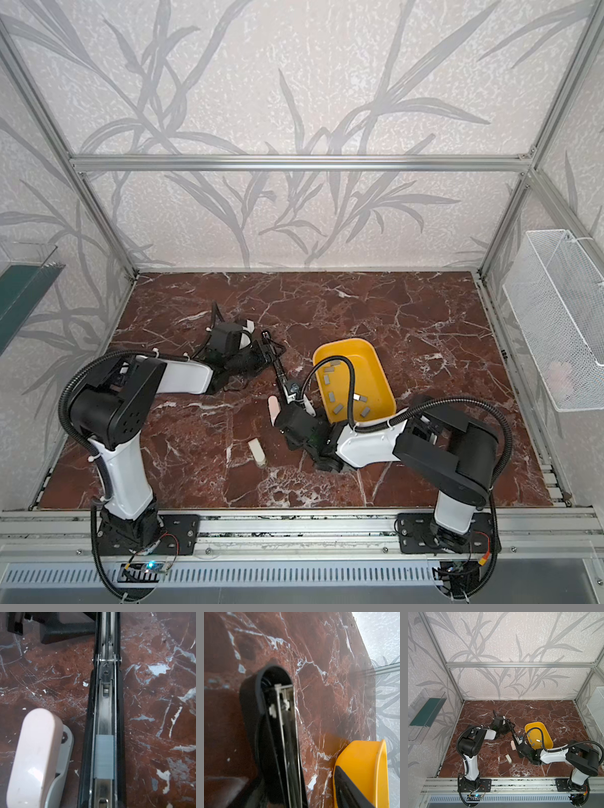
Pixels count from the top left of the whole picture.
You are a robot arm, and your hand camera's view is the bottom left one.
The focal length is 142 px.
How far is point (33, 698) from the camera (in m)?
0.144
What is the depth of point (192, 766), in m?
0.115
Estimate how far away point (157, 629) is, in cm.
16.8
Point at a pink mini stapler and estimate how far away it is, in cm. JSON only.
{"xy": [37, 765], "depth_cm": 8.6}
